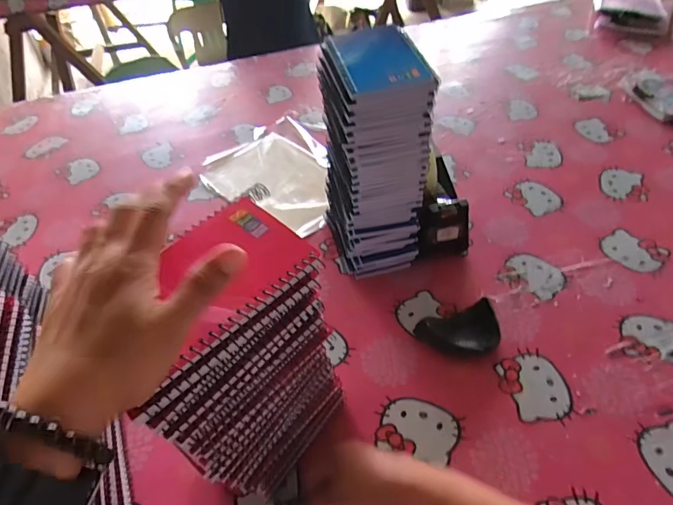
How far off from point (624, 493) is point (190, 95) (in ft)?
3.37

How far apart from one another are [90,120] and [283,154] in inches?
18.92

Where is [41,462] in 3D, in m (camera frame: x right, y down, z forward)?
(-0.117, 0.083, 0.172)

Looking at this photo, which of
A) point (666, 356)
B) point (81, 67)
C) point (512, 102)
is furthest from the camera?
point (81, 67)

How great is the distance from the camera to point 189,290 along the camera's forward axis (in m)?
0.22

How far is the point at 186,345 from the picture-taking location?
0.777 ft

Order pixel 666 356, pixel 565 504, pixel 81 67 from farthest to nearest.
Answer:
pixel 81 67 > pixel 666 356 > pixel 565 504

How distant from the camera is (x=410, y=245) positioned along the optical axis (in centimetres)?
59.4

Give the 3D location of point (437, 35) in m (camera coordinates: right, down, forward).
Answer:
(0.263, -0.562, 1.127)

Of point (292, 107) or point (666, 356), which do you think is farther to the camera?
point (292, 107)

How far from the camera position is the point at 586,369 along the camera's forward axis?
508 mm

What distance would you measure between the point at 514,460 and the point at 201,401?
35.0 centimetres

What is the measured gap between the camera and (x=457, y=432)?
47.1 cm

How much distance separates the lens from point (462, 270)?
0.62m

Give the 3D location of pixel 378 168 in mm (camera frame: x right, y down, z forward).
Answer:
(46, -93, 482)

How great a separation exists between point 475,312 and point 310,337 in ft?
0.92

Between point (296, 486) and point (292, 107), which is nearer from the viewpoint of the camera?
point (296, 486)

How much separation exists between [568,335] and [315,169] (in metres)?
0.47

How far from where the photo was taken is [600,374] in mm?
502

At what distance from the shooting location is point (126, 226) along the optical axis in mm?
239

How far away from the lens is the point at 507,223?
2.207ft

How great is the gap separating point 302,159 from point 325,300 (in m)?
0.30

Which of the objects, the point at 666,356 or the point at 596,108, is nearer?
the point at 666,356
